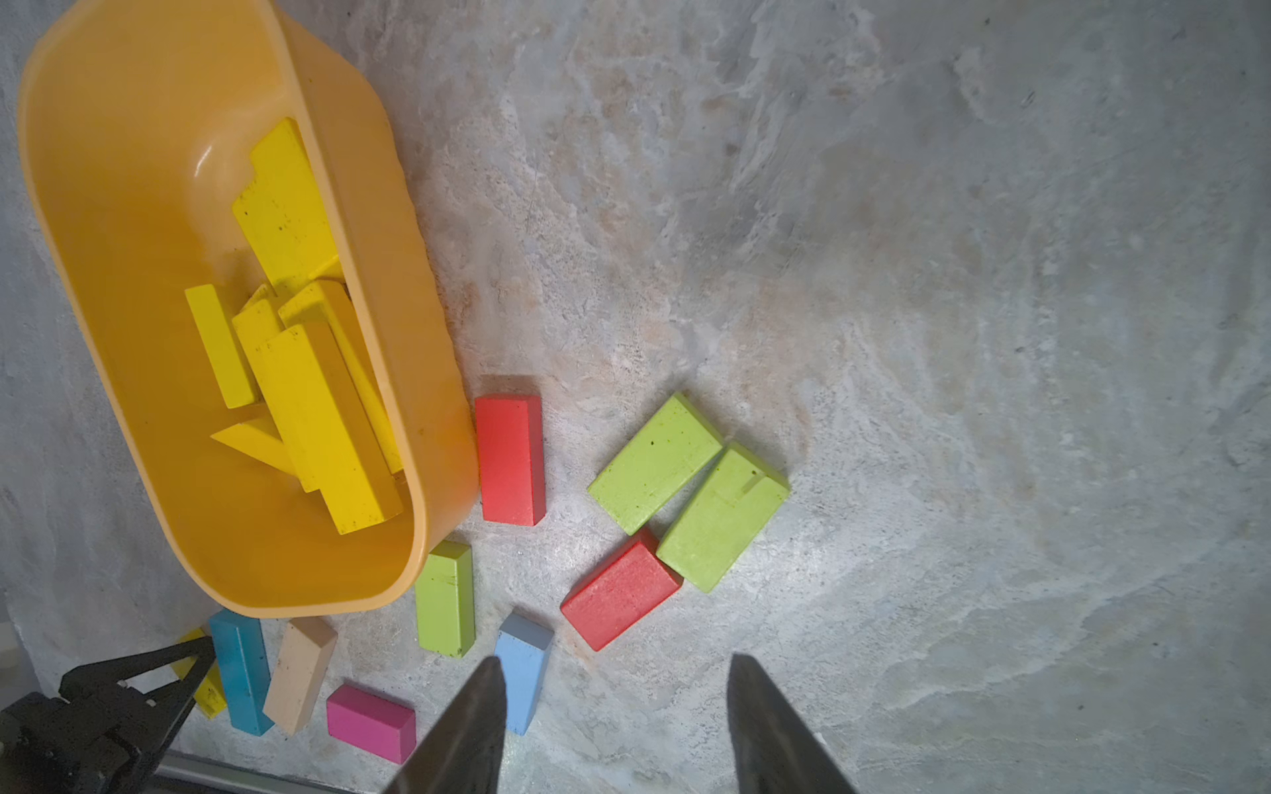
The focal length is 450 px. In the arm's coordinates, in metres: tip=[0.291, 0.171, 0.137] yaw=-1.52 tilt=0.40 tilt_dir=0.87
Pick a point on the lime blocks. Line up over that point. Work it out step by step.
Lime blocks: pixel (653, 461)
Where the gripper would land: (695, 489)
Offset right in the image ≈ -0.018 m
Offset up in the image ≈ 0.011 m
Image right, in the arm's axes = (cos(yaw), sin(yaw)) = (cos(-1.52), sin(-1.52)) = (0.051, -0.999)
Image up, in the arm's axes = (-sin(yaw), cos(yaw)) = (0.999, 0.051)
Move = offset right × image right + offset up × image up = -0.018 × (0.051, -0.999) + 0.011 × (0.999, 0.051) = (0.010, 0.019) m
New position = tip + move = (0.291, 0.171) + (0.010, 0.019) = (0.301, 0.190) m
Length of the move = √(0.010² + 0.019²) = 0.021 m
Lined up already (within 0.02 m)? 0.021 ≥ 0.02, so no
